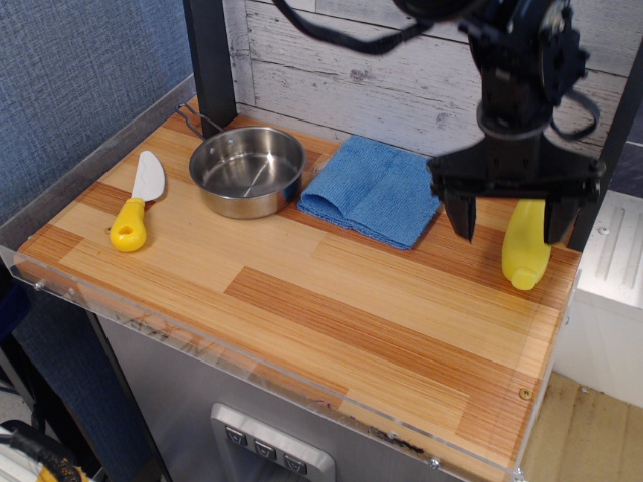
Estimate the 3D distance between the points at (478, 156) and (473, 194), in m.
0.027
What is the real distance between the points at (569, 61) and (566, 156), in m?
0.077
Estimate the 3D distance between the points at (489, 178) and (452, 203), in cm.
3.2
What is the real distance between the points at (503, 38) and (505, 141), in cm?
8.5
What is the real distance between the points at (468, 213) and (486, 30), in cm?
16.7
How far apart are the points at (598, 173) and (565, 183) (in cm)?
2.0
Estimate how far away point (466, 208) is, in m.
0.395
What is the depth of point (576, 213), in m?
0.375
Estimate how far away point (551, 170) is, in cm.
36.4
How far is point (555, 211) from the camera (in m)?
0.377
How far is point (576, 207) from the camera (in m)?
0.370
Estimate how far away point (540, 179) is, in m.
0.363
